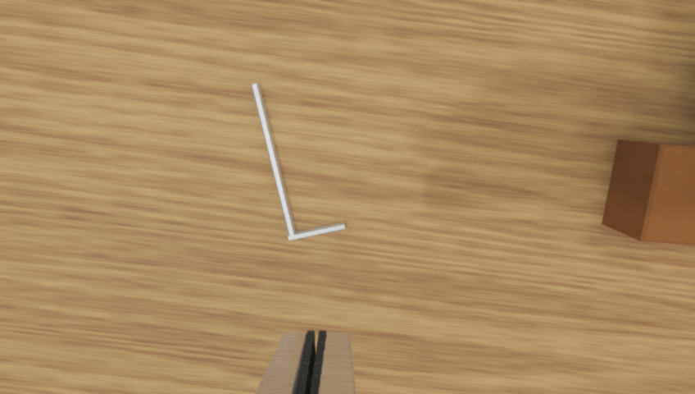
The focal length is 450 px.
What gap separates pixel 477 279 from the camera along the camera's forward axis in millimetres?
232

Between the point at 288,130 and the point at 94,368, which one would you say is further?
the point at 94,368

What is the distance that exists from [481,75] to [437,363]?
0.148m

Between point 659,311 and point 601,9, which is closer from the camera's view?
point 601,9

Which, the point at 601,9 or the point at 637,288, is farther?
the point at 637,288

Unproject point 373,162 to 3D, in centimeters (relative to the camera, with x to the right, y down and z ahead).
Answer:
(1.3, -1.7, 22.0)

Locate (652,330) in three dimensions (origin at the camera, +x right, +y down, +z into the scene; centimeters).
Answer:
(16.0, 7.0, 23.7)

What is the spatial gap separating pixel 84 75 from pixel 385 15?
143 millimetres

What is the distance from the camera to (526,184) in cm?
22.2

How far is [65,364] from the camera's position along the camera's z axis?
0.786ft

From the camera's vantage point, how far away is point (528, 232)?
0.745ft

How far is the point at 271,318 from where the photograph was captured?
235 mm

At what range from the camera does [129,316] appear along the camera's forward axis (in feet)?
0.769

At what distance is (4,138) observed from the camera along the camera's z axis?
0.217m

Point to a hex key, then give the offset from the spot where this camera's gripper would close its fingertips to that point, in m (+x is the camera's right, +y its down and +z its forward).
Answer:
(279,179), offset (-0.025, -0.051, 0.099)

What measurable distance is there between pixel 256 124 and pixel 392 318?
12.0 cm

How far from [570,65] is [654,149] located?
0.053 m

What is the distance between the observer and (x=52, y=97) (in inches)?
8.40
